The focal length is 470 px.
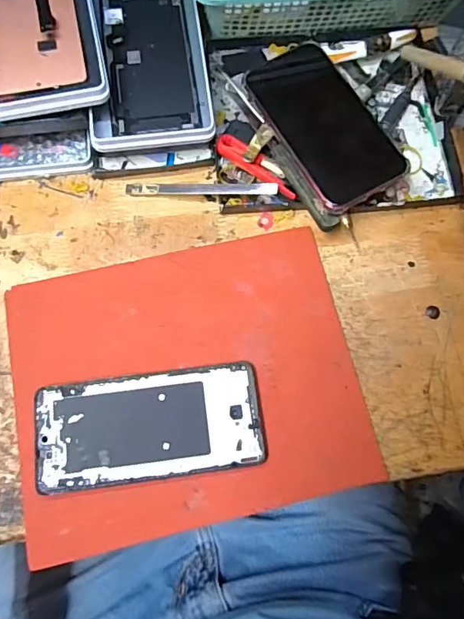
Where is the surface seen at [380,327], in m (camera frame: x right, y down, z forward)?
(0.116, 0.013, 0.379)

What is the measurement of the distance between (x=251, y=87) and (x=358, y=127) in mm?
96

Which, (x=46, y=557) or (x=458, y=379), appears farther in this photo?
(x=458, y=379)

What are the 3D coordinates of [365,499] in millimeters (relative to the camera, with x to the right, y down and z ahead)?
(136, 191, 501)

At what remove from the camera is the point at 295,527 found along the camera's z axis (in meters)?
0.48

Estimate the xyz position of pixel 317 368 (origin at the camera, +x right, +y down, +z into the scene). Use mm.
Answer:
(64, 43, 363)

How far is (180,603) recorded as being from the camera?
43.5 cm

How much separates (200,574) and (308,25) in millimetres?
510

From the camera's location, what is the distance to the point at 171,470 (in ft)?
1.09

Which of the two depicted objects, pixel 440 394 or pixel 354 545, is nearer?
pixel 440 394

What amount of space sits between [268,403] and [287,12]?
0.33 metres

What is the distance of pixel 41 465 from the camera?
0.33m

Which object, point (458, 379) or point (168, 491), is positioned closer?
point (168, 491)

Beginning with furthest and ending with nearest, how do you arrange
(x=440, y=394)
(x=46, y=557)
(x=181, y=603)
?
(x=181, y=603) → (x=440, y=394) → (x=46, y=557)

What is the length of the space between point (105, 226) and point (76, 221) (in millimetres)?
25

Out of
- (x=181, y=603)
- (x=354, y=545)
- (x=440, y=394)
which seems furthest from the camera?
(x=354, y=545)

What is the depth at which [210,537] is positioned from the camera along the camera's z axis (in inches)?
19.13

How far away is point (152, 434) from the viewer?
13.31 inches

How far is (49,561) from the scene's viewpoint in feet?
1.05

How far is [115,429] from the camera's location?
1.102 feet

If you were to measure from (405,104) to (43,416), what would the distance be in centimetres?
39.7

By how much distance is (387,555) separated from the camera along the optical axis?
1.626ft

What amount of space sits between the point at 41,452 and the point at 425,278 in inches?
12.59
